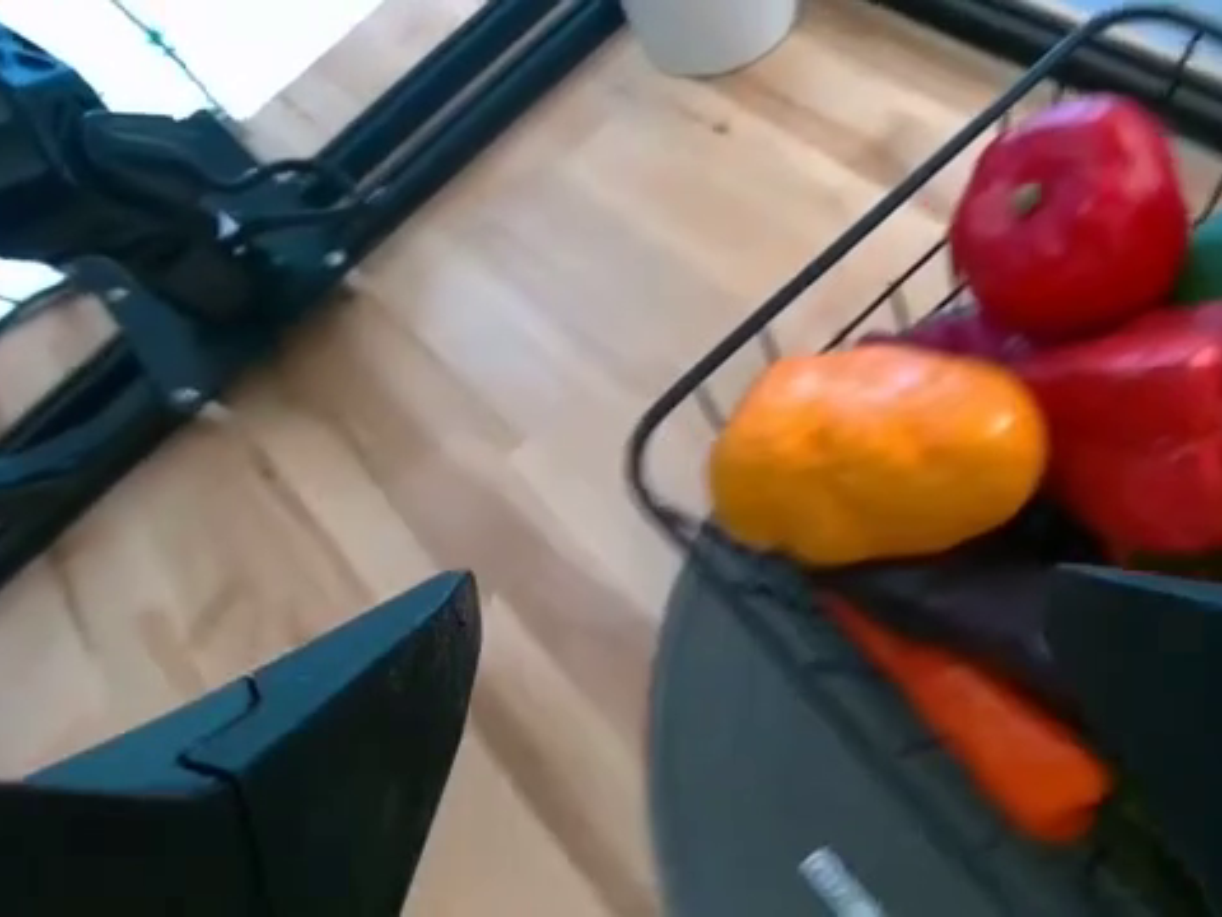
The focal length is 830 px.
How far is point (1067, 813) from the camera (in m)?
0.224
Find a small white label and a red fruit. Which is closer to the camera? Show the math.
Small white label: pixel (823, 869), depth ≈ 29.3 cm
Red fruit: pixel (1067, 238), depth ≈ 22.5 cm
Depths: 22.5 < 29.3
Answer: red fruit
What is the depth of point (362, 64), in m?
0.554
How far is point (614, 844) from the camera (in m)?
0.315
